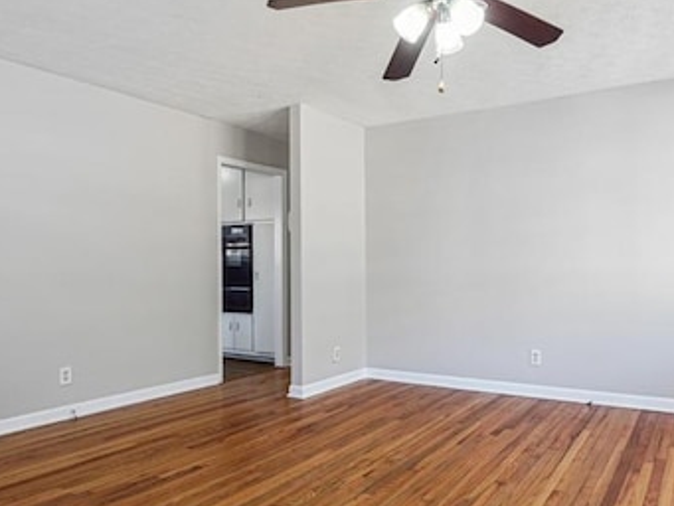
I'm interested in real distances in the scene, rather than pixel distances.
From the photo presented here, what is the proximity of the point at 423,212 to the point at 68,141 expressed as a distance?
2.93 meters

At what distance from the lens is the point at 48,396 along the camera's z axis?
13.5 feet

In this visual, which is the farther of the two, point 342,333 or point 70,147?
point 342,333

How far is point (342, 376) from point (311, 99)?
2.50m

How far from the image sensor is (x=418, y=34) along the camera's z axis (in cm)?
228

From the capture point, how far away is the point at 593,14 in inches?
112

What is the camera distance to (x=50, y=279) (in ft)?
13.7

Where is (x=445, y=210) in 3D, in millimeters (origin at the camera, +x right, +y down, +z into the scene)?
(1049, -386, 4958)

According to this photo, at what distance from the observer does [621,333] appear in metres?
3.99

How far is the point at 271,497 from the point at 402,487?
0.65m

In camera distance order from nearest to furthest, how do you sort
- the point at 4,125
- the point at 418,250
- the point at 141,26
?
the point at 141,26
the point at 4,125
the point at 418,250

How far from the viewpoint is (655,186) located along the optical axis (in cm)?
388

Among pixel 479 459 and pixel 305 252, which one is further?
pixel 305 252

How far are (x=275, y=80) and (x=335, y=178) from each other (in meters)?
1.21

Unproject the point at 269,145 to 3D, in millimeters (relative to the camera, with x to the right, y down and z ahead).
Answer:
(-661, -1129, 5955)

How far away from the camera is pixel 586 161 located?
165 inches

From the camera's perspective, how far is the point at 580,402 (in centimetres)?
411

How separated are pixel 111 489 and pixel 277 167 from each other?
12.6ft

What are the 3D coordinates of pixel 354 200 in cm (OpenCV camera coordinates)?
(22, -50, 534)

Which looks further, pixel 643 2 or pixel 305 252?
pixel 305 252

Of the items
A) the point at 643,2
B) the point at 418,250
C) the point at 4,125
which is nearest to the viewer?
the point at 643,2

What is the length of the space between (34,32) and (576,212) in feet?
12.8

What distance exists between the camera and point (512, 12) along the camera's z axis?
7.21 feet
